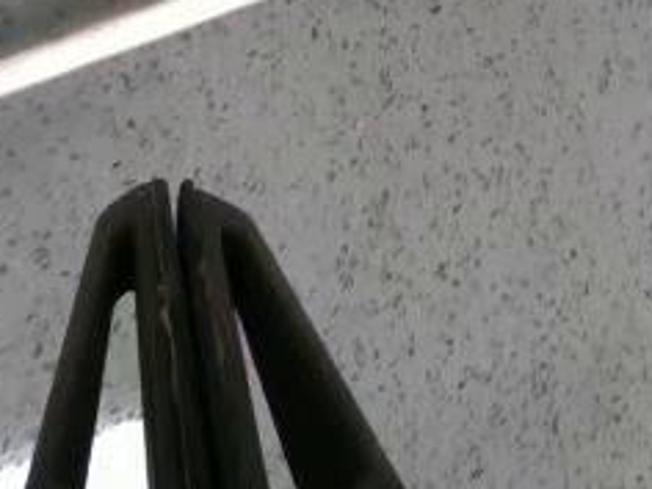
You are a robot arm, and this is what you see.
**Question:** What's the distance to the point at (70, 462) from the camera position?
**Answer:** Roughly 8.4 centimetres.

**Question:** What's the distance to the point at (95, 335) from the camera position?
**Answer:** Roughly 10.1 centimetres.

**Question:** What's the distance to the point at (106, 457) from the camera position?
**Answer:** Roughly 28.2 centimetres.

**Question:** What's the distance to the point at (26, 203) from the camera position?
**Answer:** Roughly 26.8 centimetres.

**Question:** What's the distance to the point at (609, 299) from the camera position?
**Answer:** Roughly 38.3 centimetres.

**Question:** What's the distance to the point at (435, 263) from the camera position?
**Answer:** Roughly 34.4 centimetres.

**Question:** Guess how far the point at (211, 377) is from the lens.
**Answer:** The depth is 9.1 centimetres.

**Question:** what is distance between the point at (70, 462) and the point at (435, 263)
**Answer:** My estimate is 26.7 centimetres.

